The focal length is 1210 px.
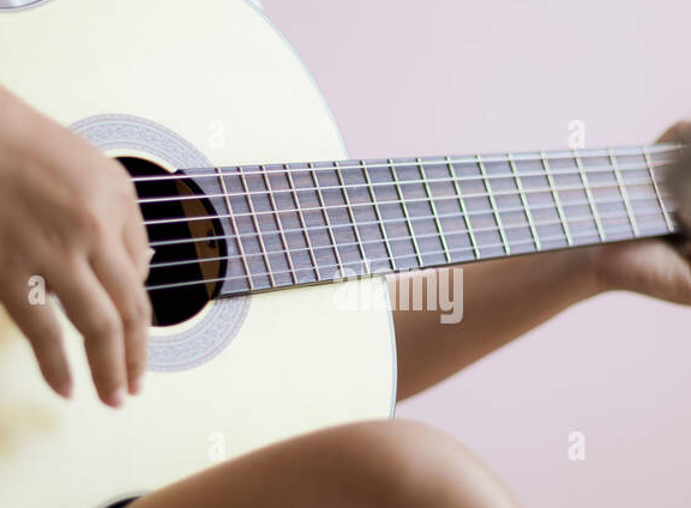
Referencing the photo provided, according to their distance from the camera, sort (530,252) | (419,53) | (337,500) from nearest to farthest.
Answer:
(337,500), (530,252), (419,53)

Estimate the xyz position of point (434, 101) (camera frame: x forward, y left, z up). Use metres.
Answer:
(1.59, -0.12, 0.20)

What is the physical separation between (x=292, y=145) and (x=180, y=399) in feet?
0.79

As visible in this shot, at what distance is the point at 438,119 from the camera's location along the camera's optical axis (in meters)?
1.58

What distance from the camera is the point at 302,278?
84 cm

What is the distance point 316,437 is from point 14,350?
0.69ft

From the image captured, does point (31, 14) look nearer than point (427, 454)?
No

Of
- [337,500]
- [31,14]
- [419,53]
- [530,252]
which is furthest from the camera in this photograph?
[419,53]

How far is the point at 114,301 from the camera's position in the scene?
23.6 inches

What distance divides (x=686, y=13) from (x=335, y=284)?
1.02 m

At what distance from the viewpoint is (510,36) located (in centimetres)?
162

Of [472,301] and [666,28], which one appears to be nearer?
[472,301]

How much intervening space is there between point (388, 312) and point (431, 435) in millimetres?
300

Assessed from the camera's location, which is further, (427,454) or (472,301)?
(472,301)

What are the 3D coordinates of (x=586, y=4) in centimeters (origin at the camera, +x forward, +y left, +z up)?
(165, -33, 34)

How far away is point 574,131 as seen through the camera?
164 centimetres

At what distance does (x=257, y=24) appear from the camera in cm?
94

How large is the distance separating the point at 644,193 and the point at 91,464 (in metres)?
0.55

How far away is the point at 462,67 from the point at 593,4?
0.21 meters

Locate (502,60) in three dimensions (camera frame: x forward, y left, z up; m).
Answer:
(1.62, -0.21, 0.26)

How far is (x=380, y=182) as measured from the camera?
895 mm

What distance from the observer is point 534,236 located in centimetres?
97

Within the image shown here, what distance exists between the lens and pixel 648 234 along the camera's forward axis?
40.4 inches
